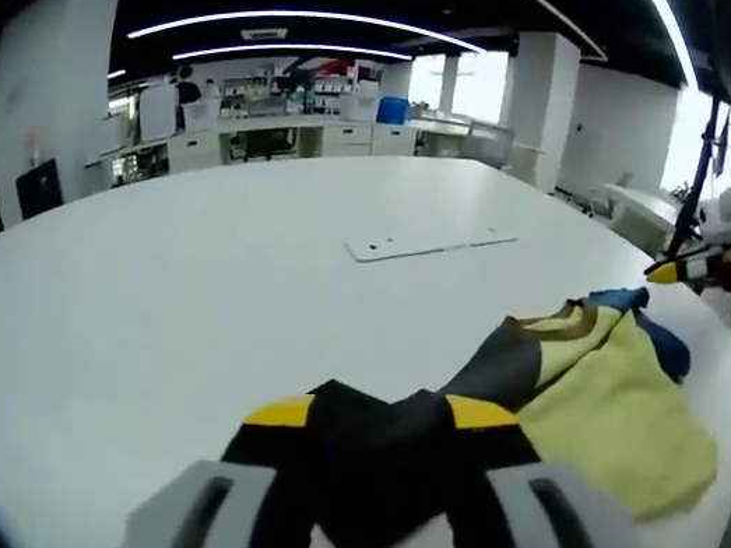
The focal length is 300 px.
Operator: What's farther from the viewpoint: the spot at <531, 364> or the spot at <287, 37>?
A: the spot at <287, 37> B: the spot at <531, 364>
Robot: A
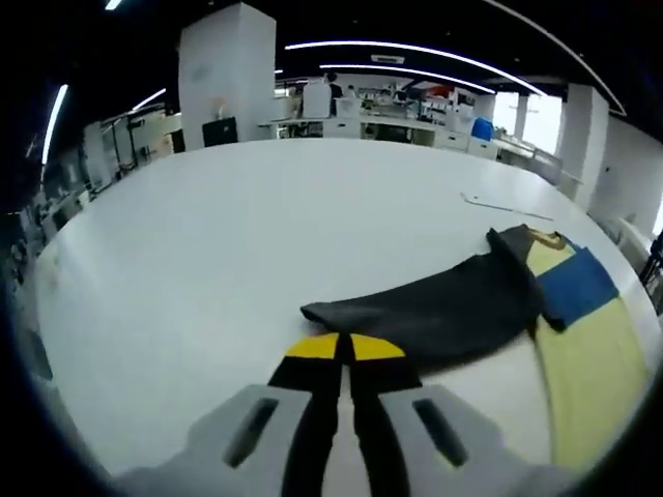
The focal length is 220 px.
Operator: What's farther from the viewpoint: the spot at <182, 330> or the spot at <255, 106>?
A: the spot at <182, 330> B: the spot at <255, 106>
Robot: B
